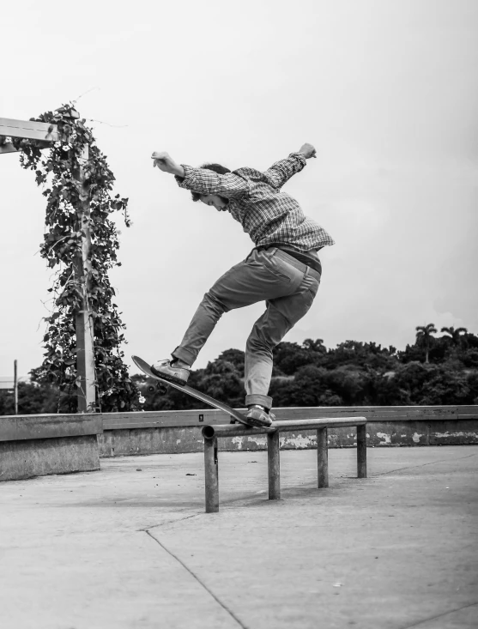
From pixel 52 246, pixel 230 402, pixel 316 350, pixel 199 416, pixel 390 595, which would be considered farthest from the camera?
pixel 316 350

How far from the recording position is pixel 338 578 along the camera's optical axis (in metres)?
2.46

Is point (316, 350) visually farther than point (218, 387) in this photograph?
Yes

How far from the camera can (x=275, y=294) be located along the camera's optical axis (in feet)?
15.1

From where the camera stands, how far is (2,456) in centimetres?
652

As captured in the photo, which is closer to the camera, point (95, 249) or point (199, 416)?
point (95, 249)

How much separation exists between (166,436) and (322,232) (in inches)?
246

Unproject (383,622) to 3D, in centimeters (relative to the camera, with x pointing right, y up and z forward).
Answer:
(34, -73, 202)

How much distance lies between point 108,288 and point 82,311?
1.35ft

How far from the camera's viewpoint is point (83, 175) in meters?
8.48

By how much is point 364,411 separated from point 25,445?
224 inches

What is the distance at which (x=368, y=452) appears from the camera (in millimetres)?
9672

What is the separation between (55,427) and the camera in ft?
23.0

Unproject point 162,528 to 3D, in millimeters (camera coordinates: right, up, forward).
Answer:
(-317, -888, 3539)

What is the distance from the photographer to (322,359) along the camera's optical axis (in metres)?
76.8

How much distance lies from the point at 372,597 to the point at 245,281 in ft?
8.01

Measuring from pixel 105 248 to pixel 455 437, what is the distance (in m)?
5.45

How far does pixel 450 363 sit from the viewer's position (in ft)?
246

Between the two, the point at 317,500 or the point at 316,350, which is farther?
the point at 316,350

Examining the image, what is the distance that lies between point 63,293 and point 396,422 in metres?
5.14

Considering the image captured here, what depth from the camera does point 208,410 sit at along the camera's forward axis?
10.9 metres

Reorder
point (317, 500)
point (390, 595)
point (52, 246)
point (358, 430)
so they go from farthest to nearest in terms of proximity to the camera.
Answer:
point (52, 246) > point (358, 430) > point (317, 500) > point (390, 595)

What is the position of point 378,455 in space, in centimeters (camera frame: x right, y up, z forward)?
(148, -149, 904)
